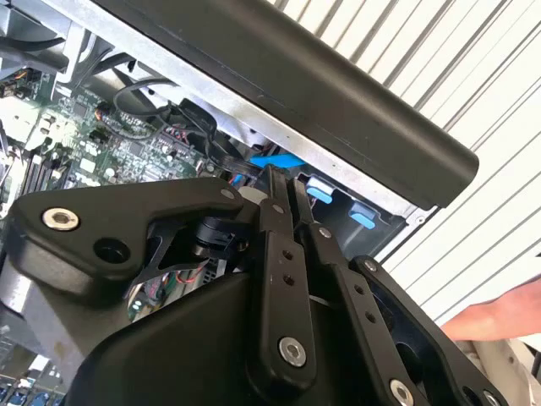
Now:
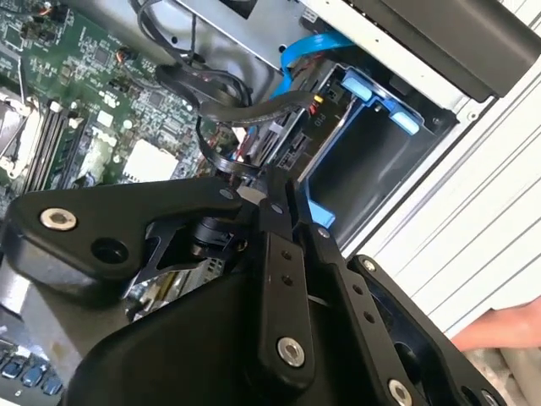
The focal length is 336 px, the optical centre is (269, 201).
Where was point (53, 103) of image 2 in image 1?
[35, 156]
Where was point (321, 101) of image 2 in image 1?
hidden
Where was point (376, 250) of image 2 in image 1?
hidden
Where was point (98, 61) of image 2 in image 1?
[77, 114]
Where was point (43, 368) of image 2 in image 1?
[46, 396]
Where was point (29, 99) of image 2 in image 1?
[10, 149]
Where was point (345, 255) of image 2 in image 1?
hidden
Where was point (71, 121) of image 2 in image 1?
[54, 172]
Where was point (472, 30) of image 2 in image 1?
[417, 156]
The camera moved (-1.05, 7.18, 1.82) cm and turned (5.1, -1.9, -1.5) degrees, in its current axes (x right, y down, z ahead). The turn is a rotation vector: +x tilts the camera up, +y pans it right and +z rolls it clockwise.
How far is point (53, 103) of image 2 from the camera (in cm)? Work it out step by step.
Match in image 1: (35, 156)
Lens distortion: small
Without the rotation = (35, 156) rotated by (-5.1, 1.9, 1.5) degrees = (54, 181)
Disparity in y = 181 − 103 = 78 px
Pixels from centre = 181 − 201 = -20 px
Depth = (focal length × move down − pixels from centre × move ahead) ÷ disparity = (336 × 7.18 − (-20) × 1.82) ÷ 78 = (2412.48 − (-36.4)) ÷ 78 = 2448.88 ÷ 78 = 31.4 cm
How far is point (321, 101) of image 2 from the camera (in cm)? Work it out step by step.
Match in image 1: hidden, so can't triangulate
Depth ≈ 17.9 cm
